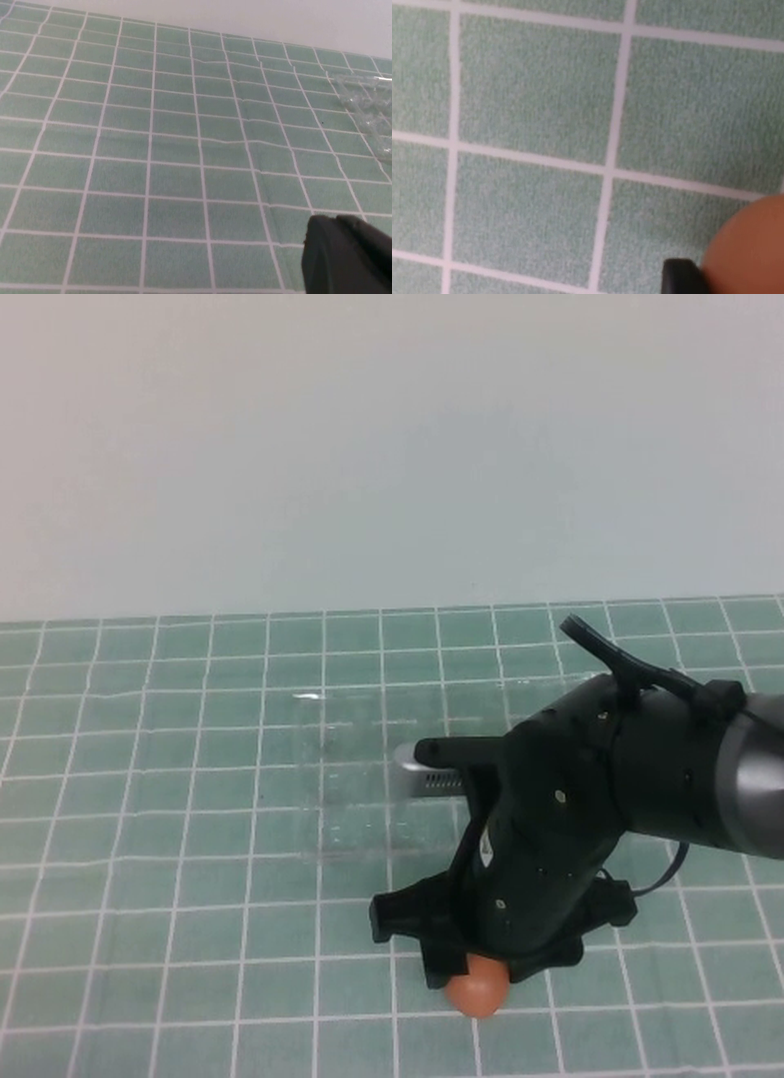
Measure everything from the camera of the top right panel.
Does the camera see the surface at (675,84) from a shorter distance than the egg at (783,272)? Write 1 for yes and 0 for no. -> 0
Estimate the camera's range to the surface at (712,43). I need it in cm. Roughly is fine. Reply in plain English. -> The camera is separated from the surface at (712,43) by 13 centimetres.
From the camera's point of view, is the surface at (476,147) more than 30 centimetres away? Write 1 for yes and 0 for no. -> 0
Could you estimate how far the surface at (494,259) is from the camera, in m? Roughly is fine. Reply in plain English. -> The distance from the camera to the surface at (494,259) is 0.15 metres.
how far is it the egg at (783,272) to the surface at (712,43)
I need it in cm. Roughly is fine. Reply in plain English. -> The surface at (712,43) lies at a distance from the egg at (783,272) of about 6 centimetres.
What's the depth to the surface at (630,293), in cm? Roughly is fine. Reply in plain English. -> From where the picture was taken, the surface at (630,293) is about 15 centimetres away.
